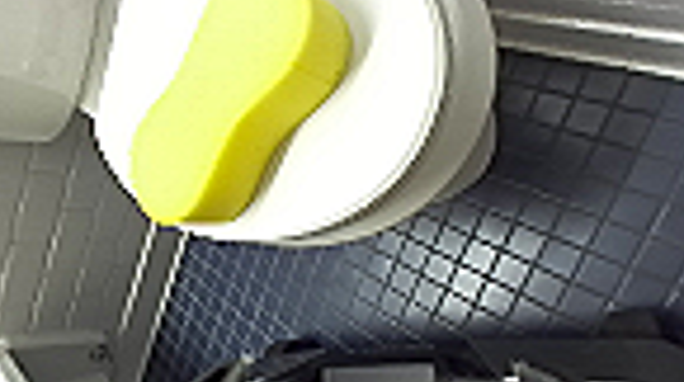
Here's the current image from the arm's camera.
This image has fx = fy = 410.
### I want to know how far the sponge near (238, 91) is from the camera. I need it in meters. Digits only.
0.318

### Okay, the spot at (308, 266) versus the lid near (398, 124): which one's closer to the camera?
lid near (398, 124)

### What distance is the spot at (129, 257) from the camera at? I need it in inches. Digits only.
39.2

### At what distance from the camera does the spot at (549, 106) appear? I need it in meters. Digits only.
0.671

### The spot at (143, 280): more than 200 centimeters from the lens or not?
No

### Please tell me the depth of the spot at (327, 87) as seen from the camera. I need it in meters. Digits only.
0.326

